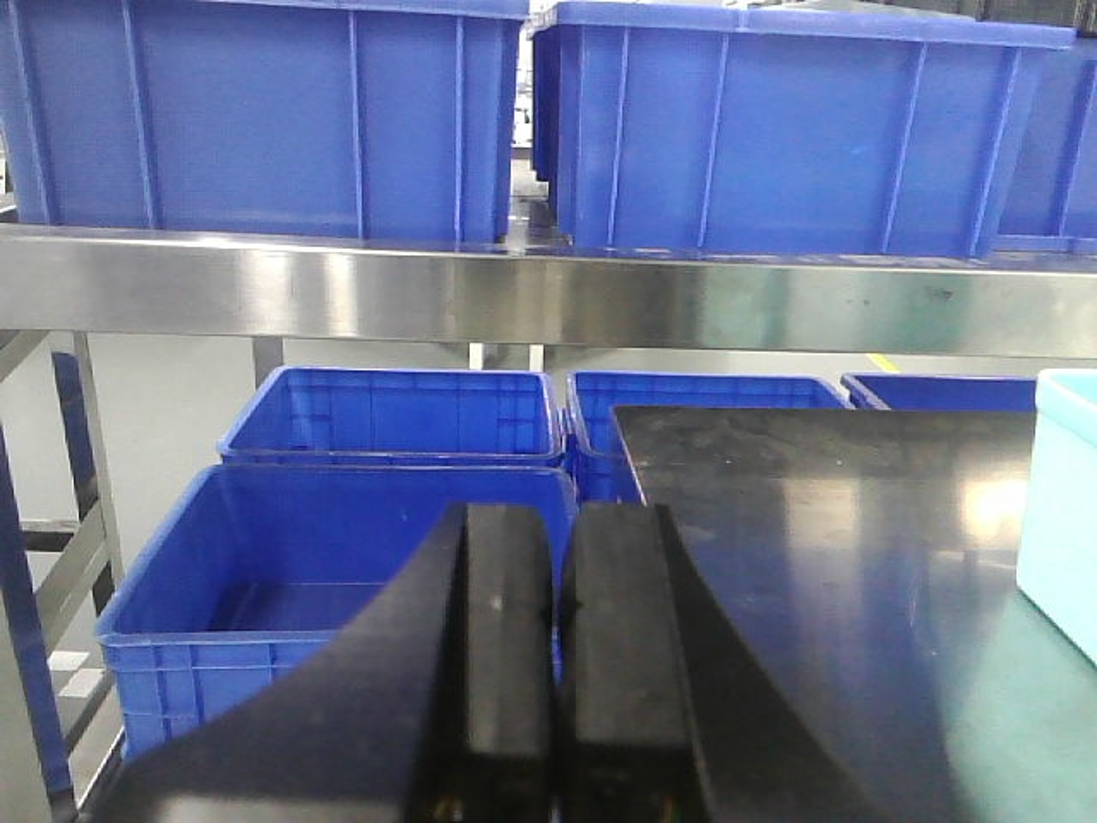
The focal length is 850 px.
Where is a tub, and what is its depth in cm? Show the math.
Location: (1065, 499)
Edge pixels: (1056, 371), (1056, 626)
Apparent size = 626 - 371 = 255 px
True size ≈ 10.7 cm
Distance = focal length · true size / apparent size = 850 · 10.7 / 255 = 35.7 cm
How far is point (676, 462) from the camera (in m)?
0.498
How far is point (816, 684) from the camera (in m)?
0.325
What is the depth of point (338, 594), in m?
1.000
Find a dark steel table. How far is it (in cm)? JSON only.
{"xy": [825, 551], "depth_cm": 41.4}
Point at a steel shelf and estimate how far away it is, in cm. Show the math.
Location: (429, 290)
Edge pixels: (546, 344), (549, 256)
Apparent size = √((549 - 546)² + (344 - 256)²) = 88 px
True size ≈ 5.8 cm
Distance = focal length · true size / apparent size = 850 · 5.8 / 88 = 56.0 cm
